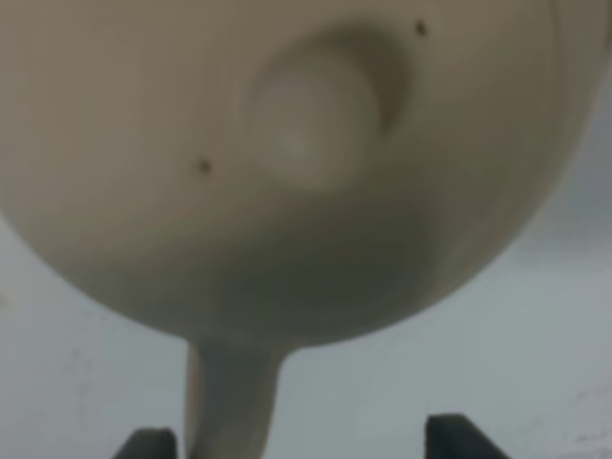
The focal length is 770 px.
The real-world distance between the point at (476, 97) and the point at (392, 418) is approximately 92 mm.
Between the point at (65, 31) and the point at (159, 423), the object deeper in the scene is the point at (159, 423).
In terms of distance to the camera, between the point at (602, 326) and the point at (407, 53) the larger belongs to the point at (602, 326).
Along the camera's viewing axis, the point at (476, 97) is 152 mm out.
The vector from the point at (344, 114) to the point at (65, 31) has a length of 53 mm.
In the real scene, the point at (602, 326) and the point at (407, 53) are separated by 92 mm, point to point.
From the lens, the point at (344, 114) is about 150 mm away.
The photo places the point at (392, 418) at a depth of 205 mm.
